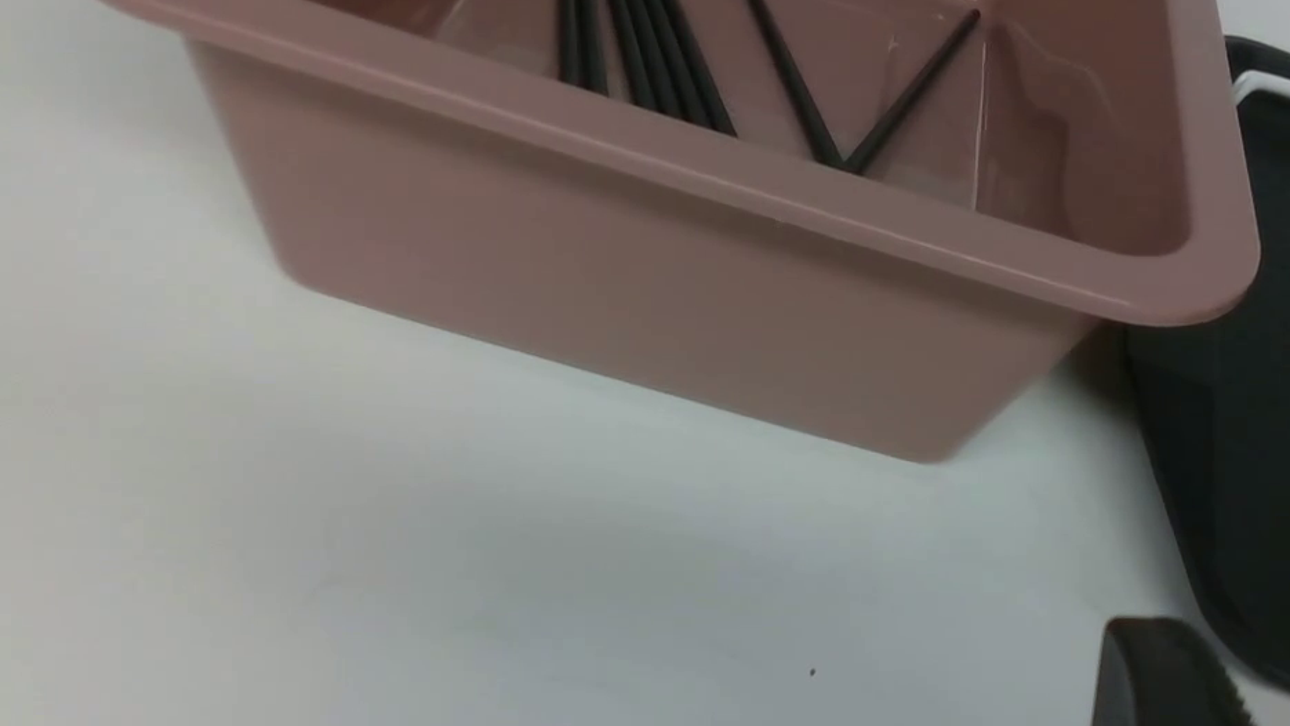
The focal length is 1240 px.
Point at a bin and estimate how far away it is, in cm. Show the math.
Position in the image: (639, 260)
Opposite edges: (242, 174), (1246, 174)
Apparent size = 1246 - 242 = 1004 px
Physical size: about 18.7 cm
Distance from the camera = focal length * physical size / apparent size = 1240 * 18.7 / 1004 = 23.1 cm
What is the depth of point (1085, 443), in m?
0.295
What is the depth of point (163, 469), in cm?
22.1
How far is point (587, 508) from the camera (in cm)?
24.1
